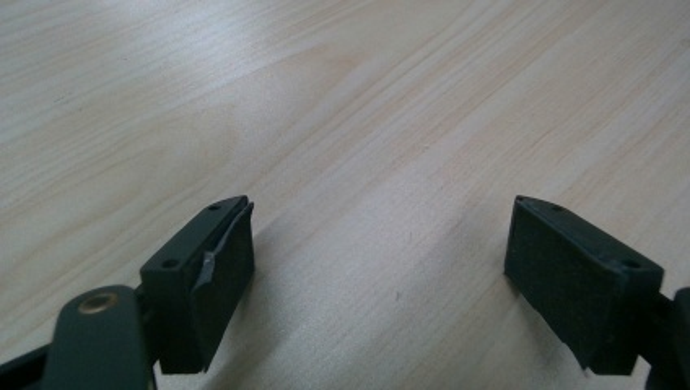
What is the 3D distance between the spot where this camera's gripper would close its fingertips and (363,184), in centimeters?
1.5

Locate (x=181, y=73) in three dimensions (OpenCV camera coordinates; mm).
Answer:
(-69, -51, 148)

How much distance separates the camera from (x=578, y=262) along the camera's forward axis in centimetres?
6.6

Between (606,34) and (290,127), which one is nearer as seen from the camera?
(290,127)

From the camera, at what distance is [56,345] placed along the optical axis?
0.161ft

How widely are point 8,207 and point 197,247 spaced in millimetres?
101

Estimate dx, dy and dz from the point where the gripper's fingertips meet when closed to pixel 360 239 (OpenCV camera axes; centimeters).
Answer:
(-0.5, 0.7, 0.1)

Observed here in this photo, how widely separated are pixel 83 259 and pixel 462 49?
0.541ft

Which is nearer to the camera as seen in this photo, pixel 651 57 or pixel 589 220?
pixel 589 220

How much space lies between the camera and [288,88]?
0.144 m

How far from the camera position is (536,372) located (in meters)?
0.098

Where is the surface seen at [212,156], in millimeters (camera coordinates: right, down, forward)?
(-48, -14, 129)

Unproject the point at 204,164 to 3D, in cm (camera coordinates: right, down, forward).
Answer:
(-5.1, -1.1, 12.7)

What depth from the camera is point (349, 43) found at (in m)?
0.157

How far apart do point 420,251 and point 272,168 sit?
59 mm

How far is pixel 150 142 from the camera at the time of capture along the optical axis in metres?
0.131

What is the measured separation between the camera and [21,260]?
0.361 ft

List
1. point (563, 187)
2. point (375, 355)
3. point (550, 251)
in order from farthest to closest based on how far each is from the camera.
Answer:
1. point (563, 187)
2. point (375, 355)
3. point (550, 251)

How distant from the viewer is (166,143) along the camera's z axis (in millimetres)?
131

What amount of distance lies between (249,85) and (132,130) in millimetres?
48

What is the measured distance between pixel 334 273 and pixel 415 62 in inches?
3.84

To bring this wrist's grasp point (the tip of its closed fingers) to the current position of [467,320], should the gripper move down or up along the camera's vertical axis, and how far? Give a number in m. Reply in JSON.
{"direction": "down", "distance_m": 0.030}

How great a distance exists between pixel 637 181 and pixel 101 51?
0.221m

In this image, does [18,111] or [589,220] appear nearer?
[589,220]

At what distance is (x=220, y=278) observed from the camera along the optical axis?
0.236 feet

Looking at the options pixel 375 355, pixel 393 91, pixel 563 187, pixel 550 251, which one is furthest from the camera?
pixel 393 91

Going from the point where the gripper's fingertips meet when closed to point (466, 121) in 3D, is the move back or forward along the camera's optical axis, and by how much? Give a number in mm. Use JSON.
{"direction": "forward", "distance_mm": 23}
